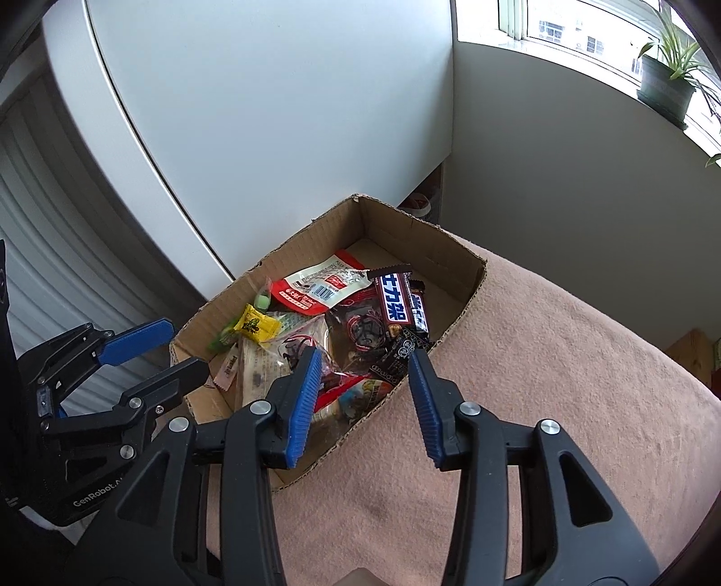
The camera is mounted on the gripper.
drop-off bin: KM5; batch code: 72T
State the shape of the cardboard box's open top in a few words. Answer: Roughly rectangular
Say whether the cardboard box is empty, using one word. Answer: No
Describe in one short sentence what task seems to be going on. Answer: Grippers seem to be reaching for packaged snacks in a cardboard box.
Any idea how far the pink cloth at (563, 360) is from the spot at pixel (181, 187)? Give it in inches. Return JSON. Answer: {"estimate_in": 15.2}
Roughly how far is the spot at pixel (476, 386) from the spot at pixel (403, 432) in the actual scene? Give it in inches. Return JSON. Answer: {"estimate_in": 2.9}
Taking the spot at pixel (403, 432) as the closer one, how much farther is the spot at pixel (161, 301)? Give it in inches. Return JSON. Answer: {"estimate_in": 5.5}
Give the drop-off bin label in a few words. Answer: KM5
Compute the norm of the vector from the spot at pixel (313, 491) to the spot at pixel (161, 301). Give it in inches. Return JSON. Answer: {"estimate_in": 13.4}
